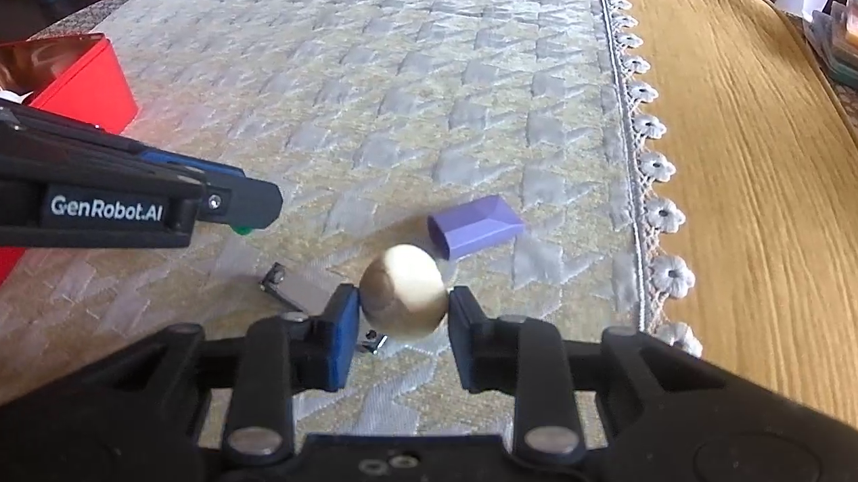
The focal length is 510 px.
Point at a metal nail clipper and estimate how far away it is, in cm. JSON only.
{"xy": [298, 288], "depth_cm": 20.4}
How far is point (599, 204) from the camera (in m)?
0.227
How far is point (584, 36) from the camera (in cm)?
34.4
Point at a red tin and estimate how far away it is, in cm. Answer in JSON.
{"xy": [77, 85], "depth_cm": 26.2}
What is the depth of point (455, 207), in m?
0.213
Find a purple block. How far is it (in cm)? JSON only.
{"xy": [475, 225], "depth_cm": 20.4}
